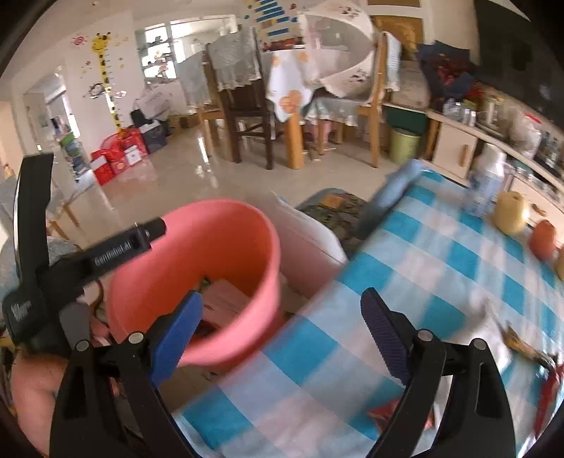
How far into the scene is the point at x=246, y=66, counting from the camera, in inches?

roughly 34.3 in

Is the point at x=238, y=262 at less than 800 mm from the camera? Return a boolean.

true

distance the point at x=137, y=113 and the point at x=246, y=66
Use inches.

roughly 89.0 in

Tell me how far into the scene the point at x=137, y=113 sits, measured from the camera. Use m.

roughly 2.081 m

